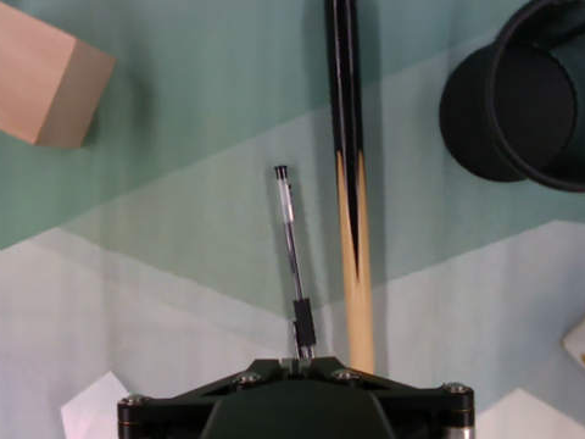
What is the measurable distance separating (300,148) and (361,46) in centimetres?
7.1

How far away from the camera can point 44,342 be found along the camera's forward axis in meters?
0.356

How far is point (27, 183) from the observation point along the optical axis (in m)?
0.348

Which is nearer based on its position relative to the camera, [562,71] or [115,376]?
[562,71]

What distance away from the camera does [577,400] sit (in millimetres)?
352

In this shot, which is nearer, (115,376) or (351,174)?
(351,174)

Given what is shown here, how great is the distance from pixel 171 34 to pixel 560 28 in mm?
220

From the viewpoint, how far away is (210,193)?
1.135 ft

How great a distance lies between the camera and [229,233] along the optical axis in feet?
1.141

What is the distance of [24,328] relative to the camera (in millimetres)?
356

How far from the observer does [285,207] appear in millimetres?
343

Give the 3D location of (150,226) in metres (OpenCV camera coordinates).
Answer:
(-0.090, 0.004, 0.349)

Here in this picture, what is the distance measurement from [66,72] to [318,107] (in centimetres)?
14.3

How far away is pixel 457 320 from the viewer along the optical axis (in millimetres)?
349

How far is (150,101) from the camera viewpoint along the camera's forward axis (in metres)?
0.342

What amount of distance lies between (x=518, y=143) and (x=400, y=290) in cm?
11.6

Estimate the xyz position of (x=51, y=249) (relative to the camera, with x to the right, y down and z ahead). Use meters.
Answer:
(-0.152, 0.019, 0.351)

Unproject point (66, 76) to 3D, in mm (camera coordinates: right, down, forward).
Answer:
(-117, -74, 288)

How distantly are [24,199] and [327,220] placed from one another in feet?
0.624

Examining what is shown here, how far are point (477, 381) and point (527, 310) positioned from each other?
55 mm
